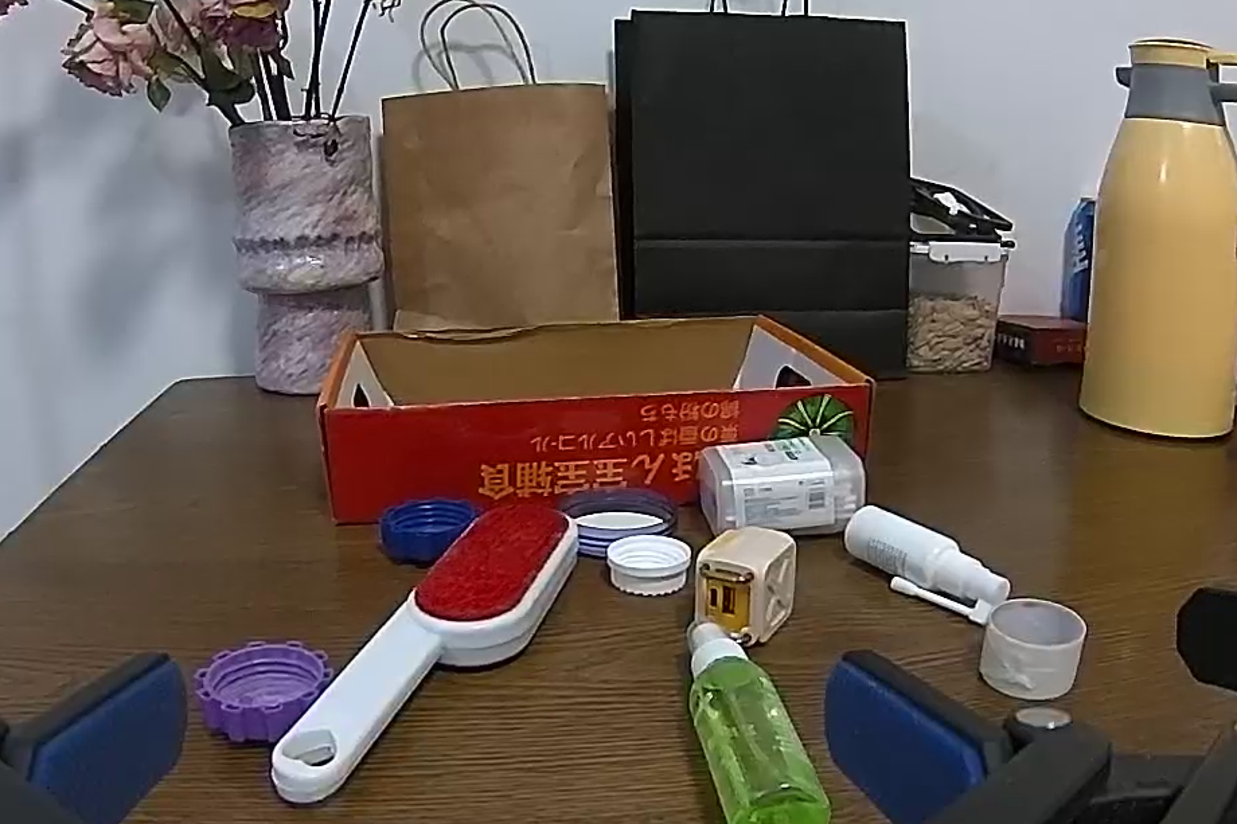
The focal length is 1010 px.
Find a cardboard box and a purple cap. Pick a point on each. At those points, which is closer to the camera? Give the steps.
Cardboard box: at (487, 417), depth ≈ 56.1 cm
Purple cap: at (256, 690), depth ≈ 37.5 cm
Compare the depths: 37.5 < 56.1
Closer: purple cap
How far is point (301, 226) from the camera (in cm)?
81.8
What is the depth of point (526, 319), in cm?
88.3
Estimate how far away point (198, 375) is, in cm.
98.1
